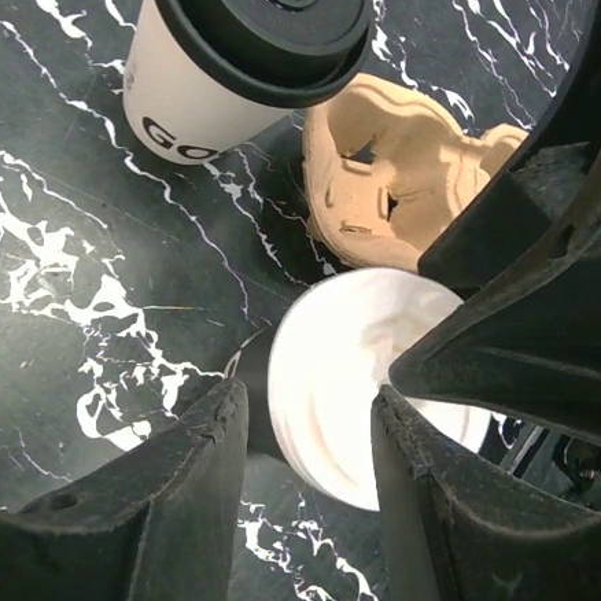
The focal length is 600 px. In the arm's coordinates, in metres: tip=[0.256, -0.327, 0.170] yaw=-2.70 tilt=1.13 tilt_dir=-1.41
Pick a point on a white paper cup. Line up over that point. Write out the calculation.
White paper cup: pixel (190, 98)
Going straight down, the gripper lands at: (142, 406)
Error right in the picture ≈ -0.009 m, ignoring height (the point only appears right of the landing spot because of the viewpoint)
Error up in the picture ≈ 0.117 m
Picture right, in the arm's axes = (cos(yaw), sin(yaw)) = (cos(-2.70), sin(-2.70)) = (-0.904, -0.427)
Picture up, in the arm's axes = (-sin(yaw), cos(yaw)) = (0.427, -0.904)
Move = error right × picture right + error up × picture up = -0.009 × (-0.904, -0.427) + 0.117 × (0.427, -0.904) = (0.058, -0.102) m
Target = tip + move = (0.256, -0.327) + (0.058, -0.102) = (0.314, -0.429) m
Distance to move = √(0.058² + (-0.102)²) = 0.117 m
Lined up already (within 0.02 m)? 0.117 ≥ 0.02, so no
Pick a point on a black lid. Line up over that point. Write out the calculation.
Black lid: pixel (264, 25)
Going straight down, the gripper lands at: (142, 406)
Error right in the picture ≈ -0.001 m
Error up in the picture ≈ 0.122 m
Picture right, in the arm's axes = (cos(yaw), sin(yaw)) = (cos(-2.70), sin(-2.70)) = (-0.904, -0.427)
Picture up, in the arm's axes = (-sin(yaw), cos(yaw)) = (0.427, -0.904)
Move = error right × picture right + error up × picture up = -0.001 × (-0.904, -0.427) + 0.122 × (0.427, -0.904) = (0.053, -0.110) m
Target = tip + move = (0.256, -0.327) + (0.053, -0.110) = (0.309, -0.437) m
Distance to move = √(0.053² + (-0.110)²) = 0.122 m
Lined up already (within 0.02 m)? 0.122 ≥ 0.02, so no
